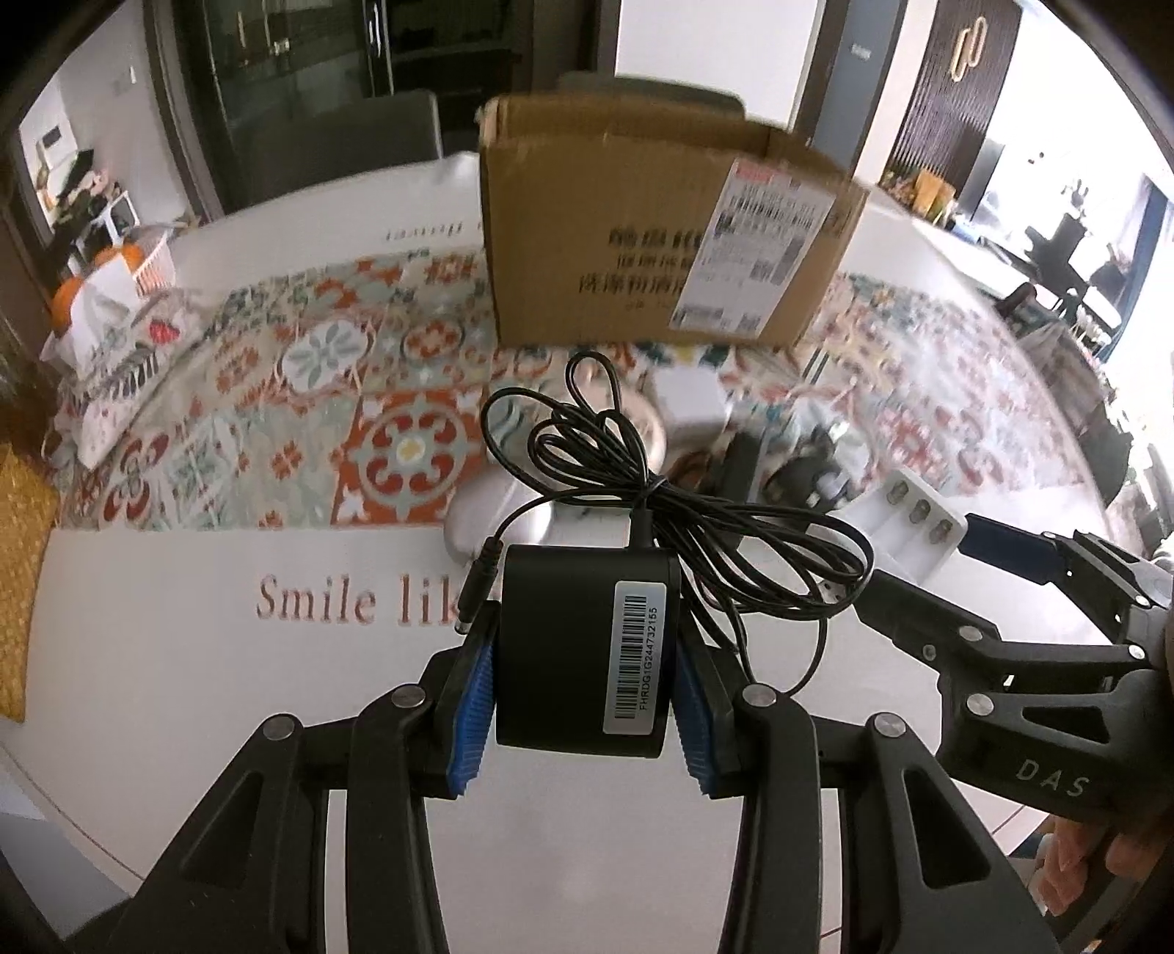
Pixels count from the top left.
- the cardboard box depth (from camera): 0.223 m.
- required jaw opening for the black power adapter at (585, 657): 0.041 m.
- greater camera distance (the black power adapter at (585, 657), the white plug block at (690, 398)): The white plug block.
